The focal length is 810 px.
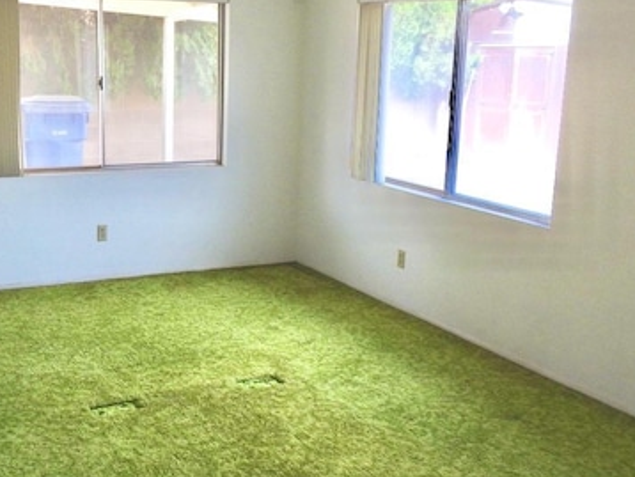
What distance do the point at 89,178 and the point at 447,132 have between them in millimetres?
2407

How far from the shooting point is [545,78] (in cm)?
436

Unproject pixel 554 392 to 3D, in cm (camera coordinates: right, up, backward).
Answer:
(116, -76, -412)

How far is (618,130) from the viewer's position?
3.87 metres

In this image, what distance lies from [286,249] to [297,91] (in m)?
1.24

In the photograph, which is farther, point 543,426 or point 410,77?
point 410,77

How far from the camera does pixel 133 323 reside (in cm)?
477

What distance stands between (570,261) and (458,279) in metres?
0.83

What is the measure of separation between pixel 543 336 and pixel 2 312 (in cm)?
313

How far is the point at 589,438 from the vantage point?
363 centimetres

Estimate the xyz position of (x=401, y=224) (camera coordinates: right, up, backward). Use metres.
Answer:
(0.54, 0.09, -5.29)

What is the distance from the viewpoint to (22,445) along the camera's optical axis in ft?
10.5

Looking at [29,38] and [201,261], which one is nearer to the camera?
[29,38]

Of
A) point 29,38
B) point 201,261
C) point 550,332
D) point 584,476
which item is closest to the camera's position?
point 584,476

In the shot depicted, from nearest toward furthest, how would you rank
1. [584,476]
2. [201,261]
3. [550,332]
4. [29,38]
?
[584,476] → [550,332] → [29,38] → [201,261]

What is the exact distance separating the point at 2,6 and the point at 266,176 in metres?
2.27

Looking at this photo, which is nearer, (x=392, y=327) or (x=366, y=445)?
(x=366, y=445)

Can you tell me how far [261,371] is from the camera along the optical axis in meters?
4.16

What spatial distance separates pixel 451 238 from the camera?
4895mm

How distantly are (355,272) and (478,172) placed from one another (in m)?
1.30

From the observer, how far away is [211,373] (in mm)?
4085

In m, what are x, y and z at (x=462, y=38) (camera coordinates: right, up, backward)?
(0.83, 1.16, -4.78)

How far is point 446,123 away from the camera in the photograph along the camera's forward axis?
501 cm
